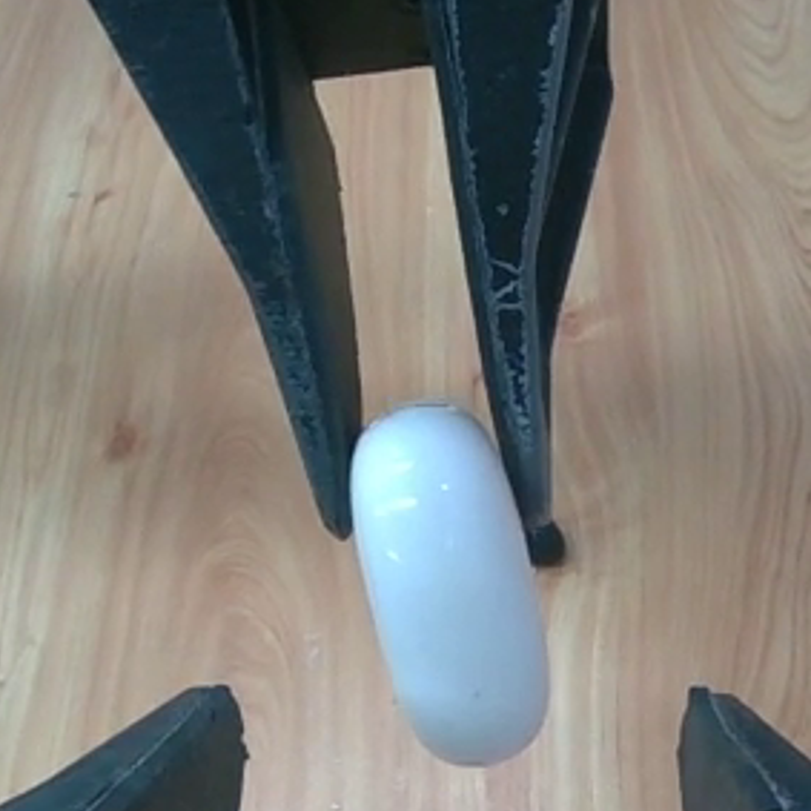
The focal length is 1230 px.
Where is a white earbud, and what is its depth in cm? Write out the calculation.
Pixel: (451, 591)
Opposite edges: (408, 405), (492, 762)
Apparent span = sqrt((492 - 408)^2 + (762 - 405)^2) = 367 px
True span: about 5.1 cm
Distance from the camera = focal length * true span / apparent span = 1230 * 5.1 / 367 = 17.1 cm
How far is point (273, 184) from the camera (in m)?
0.16
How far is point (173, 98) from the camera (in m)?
0.15
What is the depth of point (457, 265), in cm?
46.8
